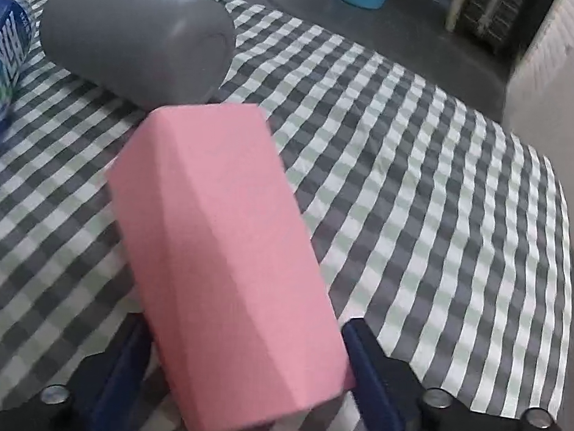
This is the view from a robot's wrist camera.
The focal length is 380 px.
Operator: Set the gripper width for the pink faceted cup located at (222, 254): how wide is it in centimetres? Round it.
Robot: 6 cm
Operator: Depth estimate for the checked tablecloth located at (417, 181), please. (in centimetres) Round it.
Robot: 20 cm
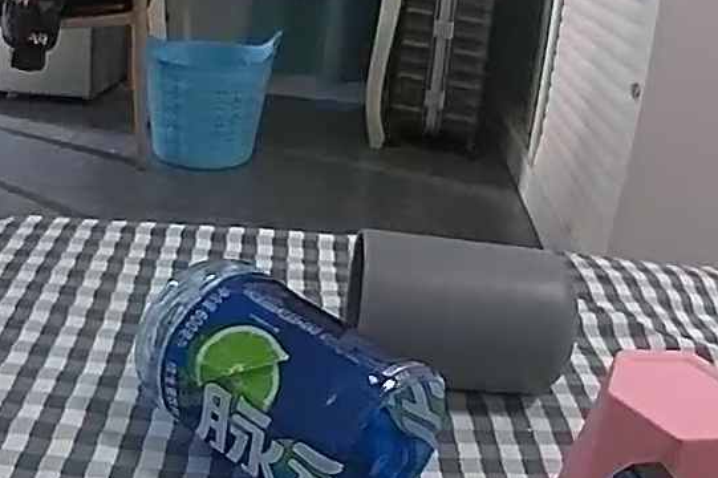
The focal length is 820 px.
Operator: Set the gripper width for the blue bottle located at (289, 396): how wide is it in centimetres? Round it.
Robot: 7 cm
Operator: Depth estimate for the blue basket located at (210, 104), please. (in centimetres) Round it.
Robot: 208 cm
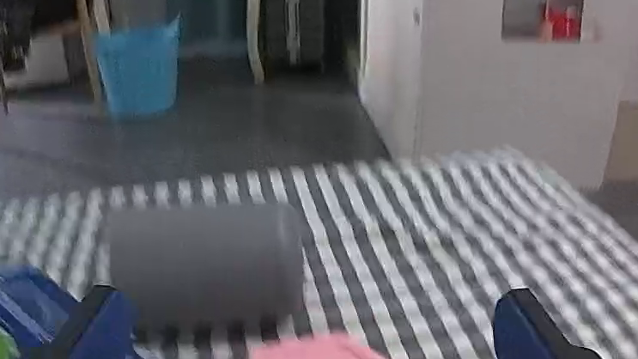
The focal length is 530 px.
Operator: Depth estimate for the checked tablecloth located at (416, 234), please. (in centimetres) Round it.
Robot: 37 cm
